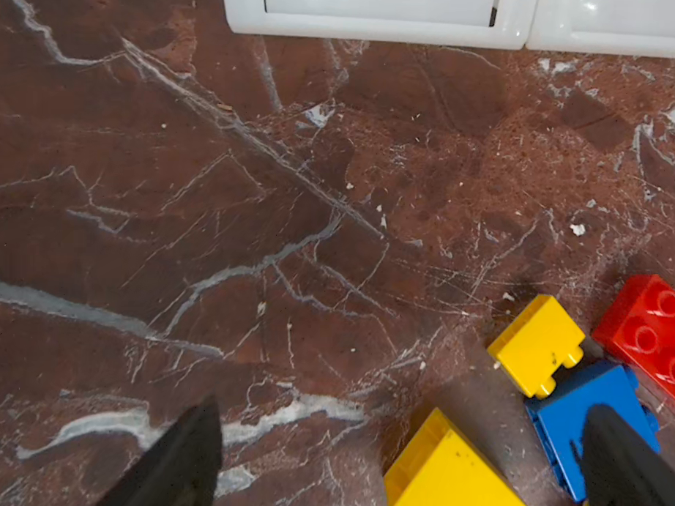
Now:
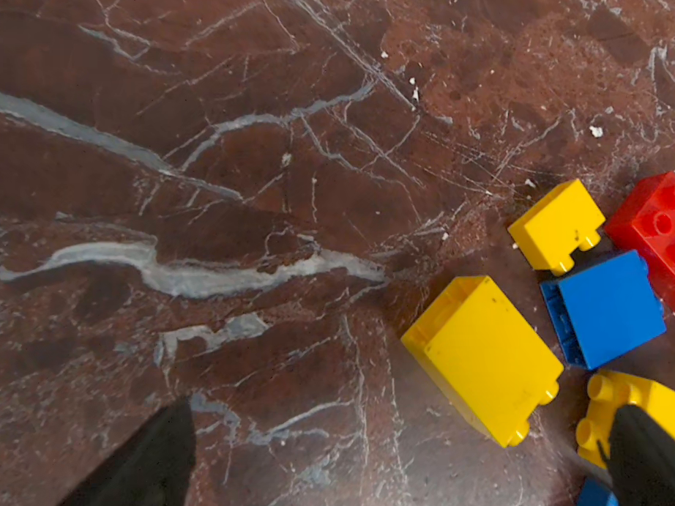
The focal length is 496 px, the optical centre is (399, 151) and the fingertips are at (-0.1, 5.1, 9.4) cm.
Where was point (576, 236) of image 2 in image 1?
[554, 359]
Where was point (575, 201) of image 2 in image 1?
[550, 320]
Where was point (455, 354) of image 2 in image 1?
out of view
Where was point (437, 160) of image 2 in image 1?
[409, 286]
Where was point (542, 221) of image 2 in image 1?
[515, 347]
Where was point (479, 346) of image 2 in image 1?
out of view
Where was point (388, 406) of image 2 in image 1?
out of view
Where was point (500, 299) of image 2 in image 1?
[464, 453]
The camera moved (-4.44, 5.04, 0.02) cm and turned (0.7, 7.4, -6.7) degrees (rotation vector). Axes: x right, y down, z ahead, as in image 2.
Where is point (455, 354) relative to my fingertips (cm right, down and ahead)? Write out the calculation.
Same point in image 1: out of view, so can't triangulate
Depth ~ 15.8 cm
Right of the camera ~ 1.8 cm
Down from the camera ~ 6.0 cm
From the fingertips = (right, down, depth) - fingertips = (1.8, 6.0, 15.8) - (-0.1, 5.1, 9.4) = (1.9, 0.9, 6.4) cm
Between the fingers? no
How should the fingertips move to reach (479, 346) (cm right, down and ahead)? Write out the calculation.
Same point in image 1: out of view, so can't triangulate
Depth ~ 16.0 cm
Right of the camera ~ 2.6 cm
Down from the camera ~ 5.9 cm
From the fingertips = (right, down, depth) - fingertips = (2.6, 5.9, 16.0) - (-0.1, 5.1, 9.4) = (2.7, 0.8, 6.6) cm
Between the fingers? no
